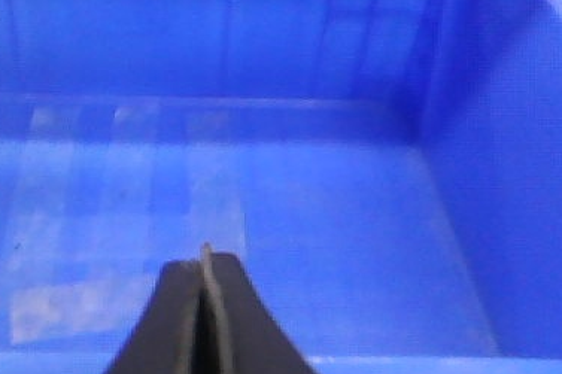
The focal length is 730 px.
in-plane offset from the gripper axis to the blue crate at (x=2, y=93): 13.4cm to the left and 9.5cm down
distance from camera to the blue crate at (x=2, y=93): 50.8cm
